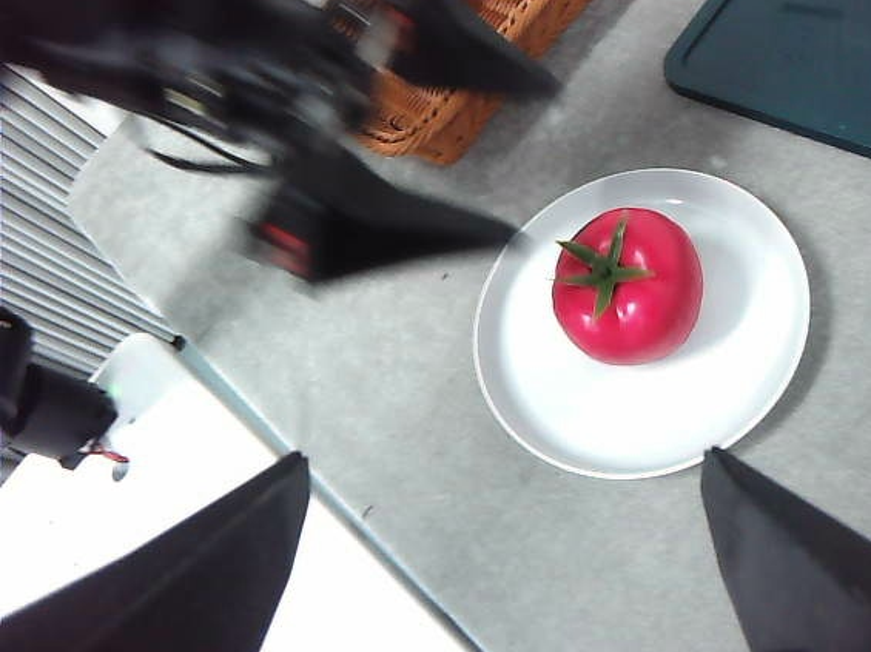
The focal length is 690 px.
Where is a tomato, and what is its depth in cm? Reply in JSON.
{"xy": [628, 272], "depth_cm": 34.3}
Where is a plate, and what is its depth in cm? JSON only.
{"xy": [588, 415], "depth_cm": 38.3}
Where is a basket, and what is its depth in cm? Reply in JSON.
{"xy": [433, 125], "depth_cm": 45.1}
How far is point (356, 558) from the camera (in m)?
0.41
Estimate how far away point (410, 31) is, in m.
0.29
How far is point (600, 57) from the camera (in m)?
0.50
